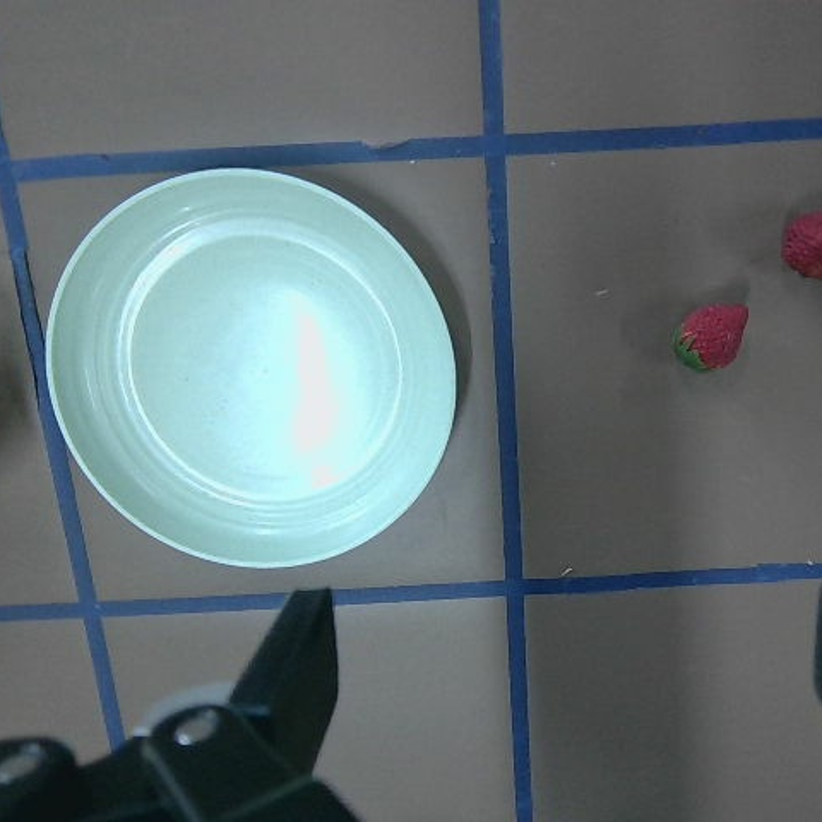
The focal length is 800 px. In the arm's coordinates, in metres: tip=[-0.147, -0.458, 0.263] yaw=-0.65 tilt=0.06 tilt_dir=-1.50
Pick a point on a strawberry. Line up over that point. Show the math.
Strawberry: pixel (711, 334)
Going straight down, the gripper lands at: (531, 356)
Gap right in the image ≈ 0.088 m
Gap up in the image ≈ 0.014 m
Image right, in the arm's axes = (cos(yaw), sin(yaw)) = (cos(-0.65), sin(-0.65)) = (0.796, -0.605)
Image up, in the arm's axes = (-sin(yaw), cos(yaw)) = (0.605, 0.796)
Move = gap right × image right + gap up × image up = 0.088 × (0.796, -0.605) + 0.014 × (0.605, 0.796) = (0.079, -0.042) m
Goal = tip + move = (-0.147, -0.458) + (0.079, -0.042) = (-0.068, -0.500) m
Length of the move = √(0.079² + (-0.042)²) = 0.089 m
Already lined up (within 0.02 m)? 0.089 ≥ 0.02, so no
